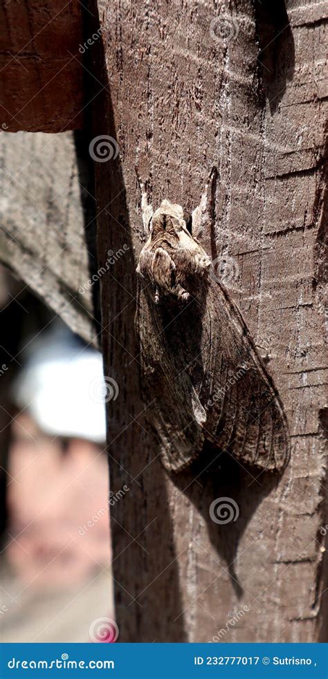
measured depth of the camouflaged moth at (201,352) = 15.1 cm
the camouflaged moth at (201,352) maximum length = 4.7 cm
